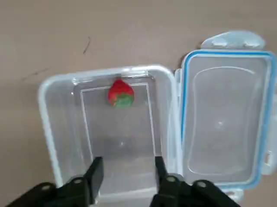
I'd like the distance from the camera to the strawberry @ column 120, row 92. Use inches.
7.4 in
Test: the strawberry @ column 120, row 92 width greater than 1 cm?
Yes
